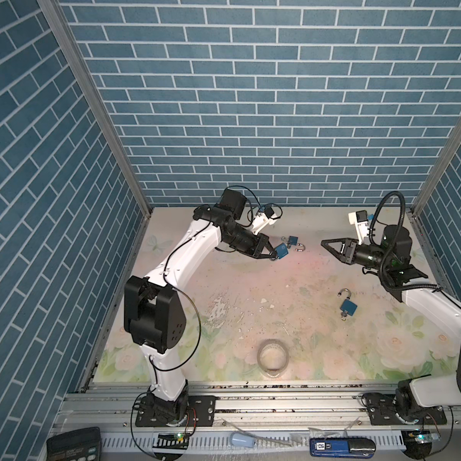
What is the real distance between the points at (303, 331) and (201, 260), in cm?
46.8
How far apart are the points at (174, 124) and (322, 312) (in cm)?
80.8
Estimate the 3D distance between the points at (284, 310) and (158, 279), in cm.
53.4
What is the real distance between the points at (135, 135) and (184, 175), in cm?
22.2
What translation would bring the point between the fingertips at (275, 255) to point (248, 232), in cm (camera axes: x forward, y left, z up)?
-7.2, 7.2, 6.6
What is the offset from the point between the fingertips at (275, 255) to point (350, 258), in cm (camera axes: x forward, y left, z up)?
-9.2, -19.1, -0.1
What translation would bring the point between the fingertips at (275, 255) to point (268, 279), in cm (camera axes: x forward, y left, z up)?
19.9, 2.3, -10.0
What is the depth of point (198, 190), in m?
1.19
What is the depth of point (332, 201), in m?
1.25
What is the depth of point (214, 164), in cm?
109.4
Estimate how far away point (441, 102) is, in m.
0.92
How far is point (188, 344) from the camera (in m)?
0.87
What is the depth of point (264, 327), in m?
0.90
